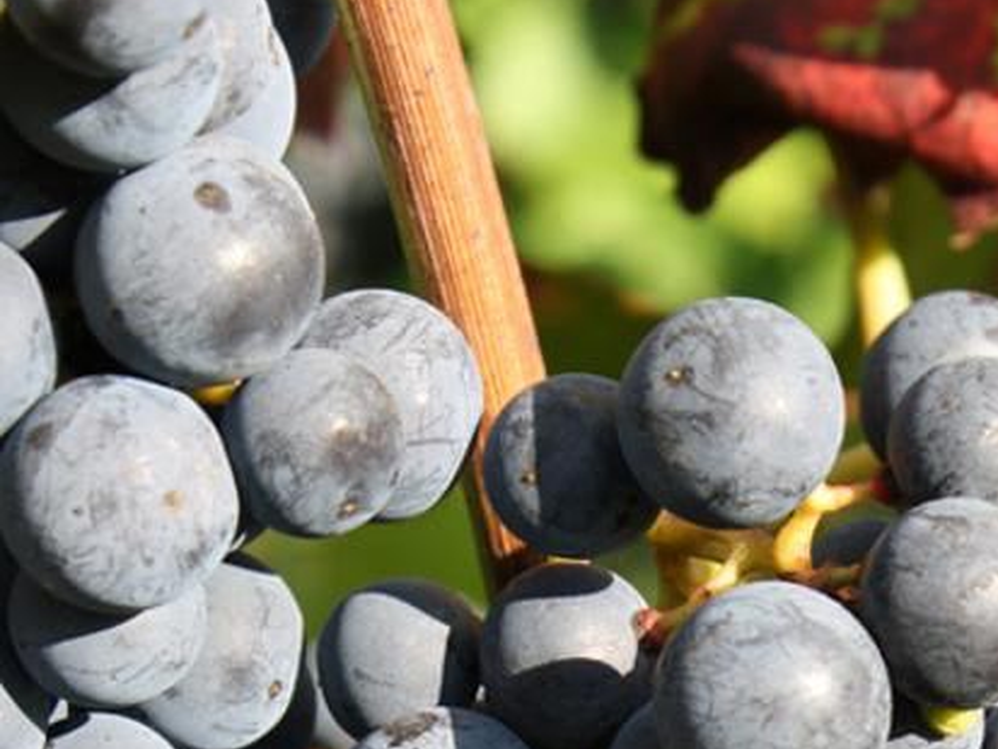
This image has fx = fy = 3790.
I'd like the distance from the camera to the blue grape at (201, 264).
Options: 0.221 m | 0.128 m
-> 0.221 m
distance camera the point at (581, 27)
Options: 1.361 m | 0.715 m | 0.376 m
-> 0.376 m
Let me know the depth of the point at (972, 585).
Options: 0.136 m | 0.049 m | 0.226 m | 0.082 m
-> 0.226 m
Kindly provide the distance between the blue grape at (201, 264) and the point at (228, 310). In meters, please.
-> 0.003 m.
